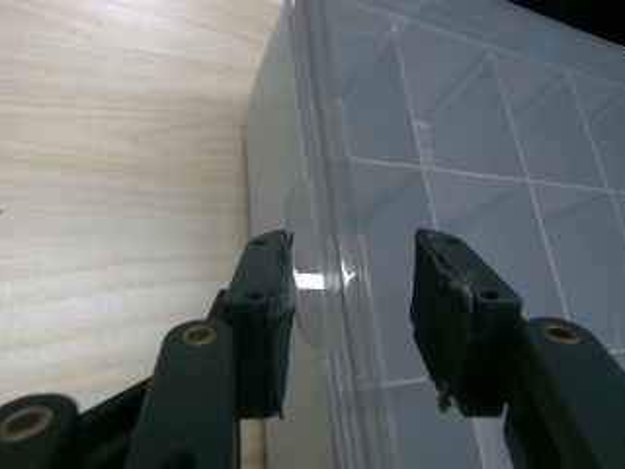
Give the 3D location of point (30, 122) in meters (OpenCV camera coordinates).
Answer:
(-0.115, -0.046, 0.174)

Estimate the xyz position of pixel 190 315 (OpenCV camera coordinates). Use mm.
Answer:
(-50, 33, 174)

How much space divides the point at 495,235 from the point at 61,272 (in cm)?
19.5

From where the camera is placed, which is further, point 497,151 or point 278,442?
point 497,151

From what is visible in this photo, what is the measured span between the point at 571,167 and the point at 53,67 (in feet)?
0.869

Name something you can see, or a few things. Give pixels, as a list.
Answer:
- box (512, 176)

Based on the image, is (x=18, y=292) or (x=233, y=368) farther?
(x=18, y=292)

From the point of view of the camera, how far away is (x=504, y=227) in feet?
0.703

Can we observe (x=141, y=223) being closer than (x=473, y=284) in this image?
No

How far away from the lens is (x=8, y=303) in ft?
0.495

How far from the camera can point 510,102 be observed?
228mm

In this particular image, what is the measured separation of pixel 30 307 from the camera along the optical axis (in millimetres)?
153

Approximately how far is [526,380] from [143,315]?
0.468 feet

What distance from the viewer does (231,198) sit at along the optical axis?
0.198 m

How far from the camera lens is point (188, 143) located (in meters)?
0.199

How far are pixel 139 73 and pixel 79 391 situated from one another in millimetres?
141

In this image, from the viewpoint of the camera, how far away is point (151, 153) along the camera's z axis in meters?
0.190

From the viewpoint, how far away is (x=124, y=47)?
20.1 cm
